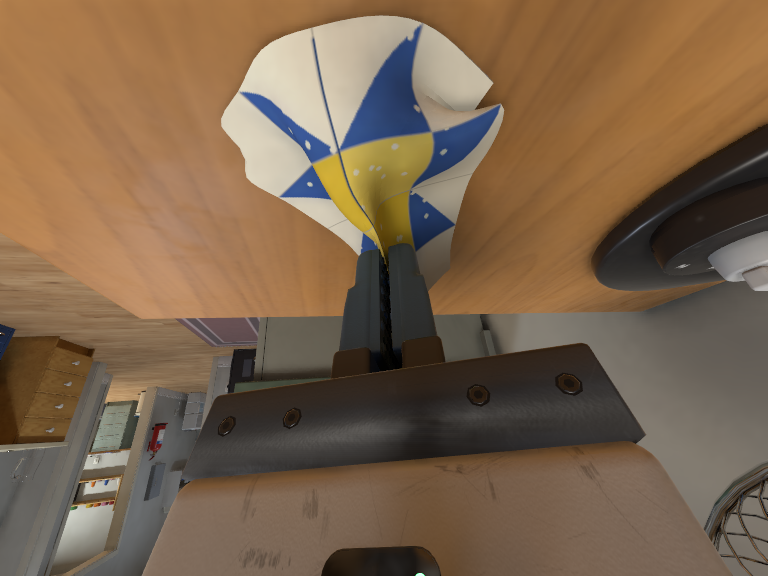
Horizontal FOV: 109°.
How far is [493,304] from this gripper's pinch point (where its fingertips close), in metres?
0.207

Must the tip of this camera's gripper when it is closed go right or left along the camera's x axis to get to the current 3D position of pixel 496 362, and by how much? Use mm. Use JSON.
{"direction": "right", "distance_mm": 21}

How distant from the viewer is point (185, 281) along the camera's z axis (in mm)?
199

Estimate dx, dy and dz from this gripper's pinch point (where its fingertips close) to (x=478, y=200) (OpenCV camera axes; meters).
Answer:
(0.047, -0.043, 0.020)

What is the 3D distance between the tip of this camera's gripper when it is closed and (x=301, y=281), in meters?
0.108

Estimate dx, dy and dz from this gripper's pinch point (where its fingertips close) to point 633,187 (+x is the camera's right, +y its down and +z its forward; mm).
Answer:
(134, -51, 22)

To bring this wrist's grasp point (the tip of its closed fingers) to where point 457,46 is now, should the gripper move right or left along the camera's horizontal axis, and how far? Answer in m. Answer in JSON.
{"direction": "right", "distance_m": 0.018}

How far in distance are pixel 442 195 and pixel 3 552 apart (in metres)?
4.404

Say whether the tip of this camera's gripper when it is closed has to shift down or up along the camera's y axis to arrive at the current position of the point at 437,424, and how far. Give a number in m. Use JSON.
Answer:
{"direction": "down", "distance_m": 0.033}

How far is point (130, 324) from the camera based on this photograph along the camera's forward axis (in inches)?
84.94

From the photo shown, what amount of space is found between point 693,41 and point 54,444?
3.610 m

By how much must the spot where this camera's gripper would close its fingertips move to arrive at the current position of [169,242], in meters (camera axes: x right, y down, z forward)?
(-0.128, -0.021, 0.027)

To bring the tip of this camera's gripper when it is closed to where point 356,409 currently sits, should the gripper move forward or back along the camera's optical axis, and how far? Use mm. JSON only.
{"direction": "back", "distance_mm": 68}

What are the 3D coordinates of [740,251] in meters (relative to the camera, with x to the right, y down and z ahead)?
(0.181, -0.019, 0.140)

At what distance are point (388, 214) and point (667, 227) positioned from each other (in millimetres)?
162

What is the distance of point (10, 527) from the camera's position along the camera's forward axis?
233.4cm

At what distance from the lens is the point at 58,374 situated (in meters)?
2.208

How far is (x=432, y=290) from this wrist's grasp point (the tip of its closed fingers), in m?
0.128

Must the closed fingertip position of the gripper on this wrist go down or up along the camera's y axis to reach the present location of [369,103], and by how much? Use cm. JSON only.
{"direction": "up", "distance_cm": 4.9}

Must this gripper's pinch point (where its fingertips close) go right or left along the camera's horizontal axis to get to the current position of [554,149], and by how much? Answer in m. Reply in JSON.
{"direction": "right", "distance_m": 0.073}
